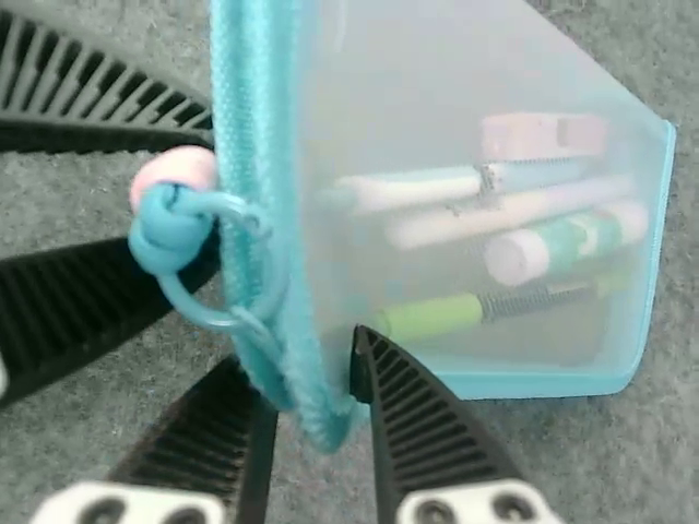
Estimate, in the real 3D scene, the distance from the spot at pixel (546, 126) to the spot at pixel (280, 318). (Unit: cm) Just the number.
17.1

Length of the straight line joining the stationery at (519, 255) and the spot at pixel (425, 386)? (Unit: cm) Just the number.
11.6

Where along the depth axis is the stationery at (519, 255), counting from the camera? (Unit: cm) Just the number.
20.5

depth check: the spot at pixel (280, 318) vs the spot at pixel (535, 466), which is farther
spot at pixel (535, 466)

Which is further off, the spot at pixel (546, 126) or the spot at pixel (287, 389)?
spot at pixel (546, 126)

